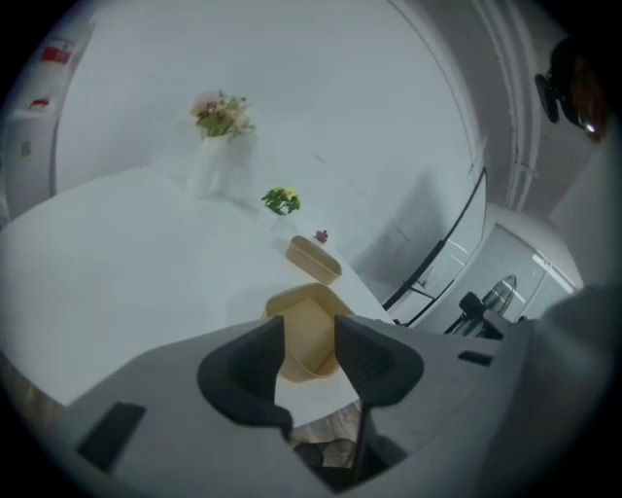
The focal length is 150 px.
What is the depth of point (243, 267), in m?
0.267
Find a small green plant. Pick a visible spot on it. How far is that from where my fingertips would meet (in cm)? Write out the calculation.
Where the fingertips would meet: at (319, 313), depth ≈ 11.0 cm
Small green plant: at (283, 199), depth ≈ 42.8 cm
Forward = object depth − fingertip depth = 42.8 − 11.0 = 31.8 cm
Right of the fingertips ≈ -8.9 cm
Down from the fingertips ≈ -19.6 cm
Straight-line distance = √(forward² + right² + down²) = √(31.8² + (-8.9)² + (-19.6)²) = 38.4 cm
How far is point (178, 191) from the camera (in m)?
0.336
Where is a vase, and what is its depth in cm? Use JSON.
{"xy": [205, 169], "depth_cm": 33.3}
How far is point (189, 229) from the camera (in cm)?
25.5
